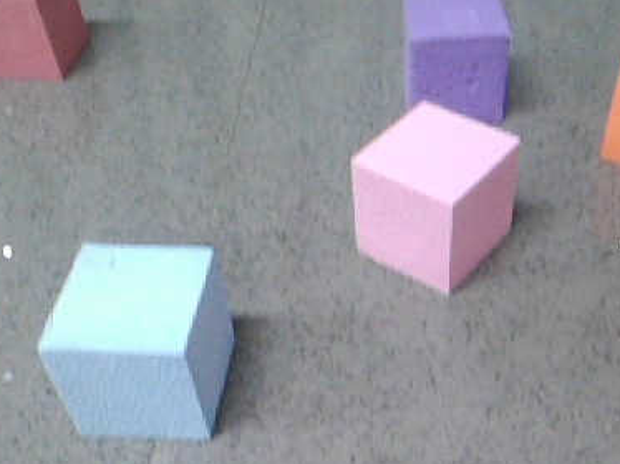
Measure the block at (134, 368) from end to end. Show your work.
True size ≈ 8.4 cm
Edges: (132, 436), (139, 245)
Size in pixels = √((139 − 132)² + (436 − 245)²) = 191 px
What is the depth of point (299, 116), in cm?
53.4
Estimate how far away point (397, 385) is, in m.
0.380
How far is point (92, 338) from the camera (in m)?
0.327
